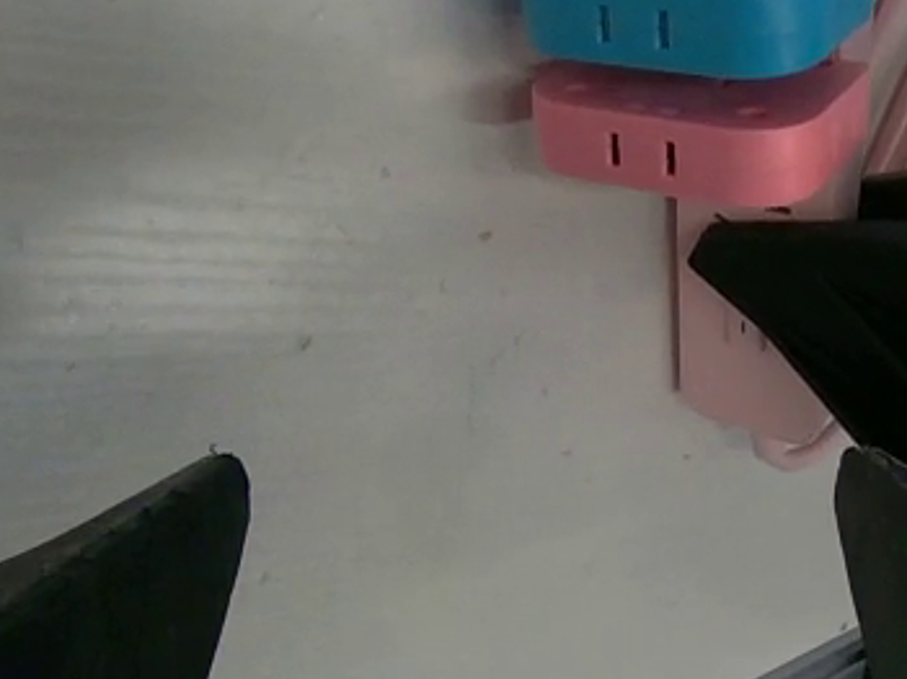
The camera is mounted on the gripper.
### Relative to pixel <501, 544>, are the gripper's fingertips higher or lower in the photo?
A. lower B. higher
B.

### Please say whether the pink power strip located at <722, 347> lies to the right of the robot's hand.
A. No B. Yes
B.

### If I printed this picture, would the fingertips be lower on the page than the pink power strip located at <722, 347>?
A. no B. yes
B.

